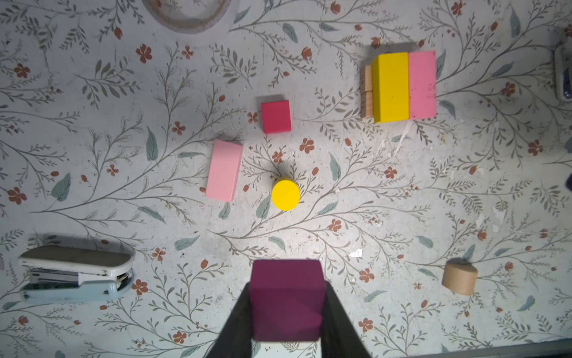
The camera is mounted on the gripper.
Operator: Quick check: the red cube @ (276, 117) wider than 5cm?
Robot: no
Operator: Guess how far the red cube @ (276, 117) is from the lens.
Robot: Looks like 21.3cm.
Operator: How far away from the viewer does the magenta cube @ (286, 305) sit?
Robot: Close to 8.1cm.
